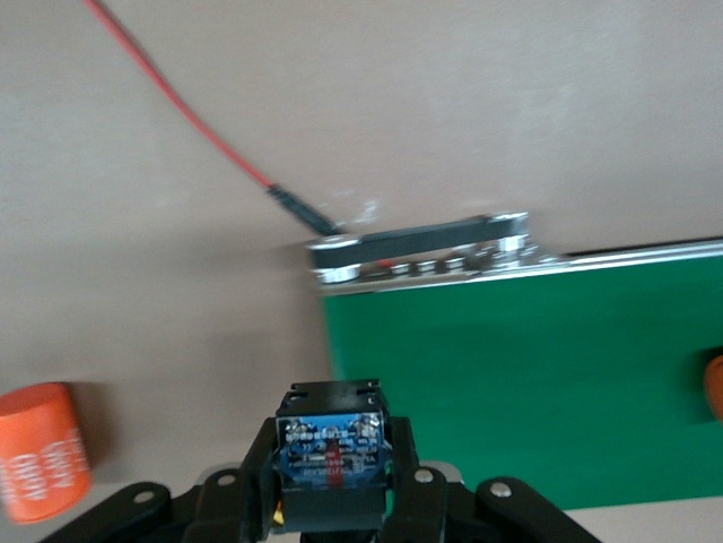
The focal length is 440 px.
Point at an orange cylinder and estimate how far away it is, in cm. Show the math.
Pixel: (43, 464)
Opposite edges: (22, 388), (52, 514)
Span in pixels = sqrt((52 - 22)^2 + (514 - 388)^2) = 130 px
True span ≈ 8.9 cm
Distance = focal length * true span / span in pixels = 440 * 8.9 / 130 = 30.1 cm
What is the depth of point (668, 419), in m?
0.244
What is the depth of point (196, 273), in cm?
29.6
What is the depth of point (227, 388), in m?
0.318
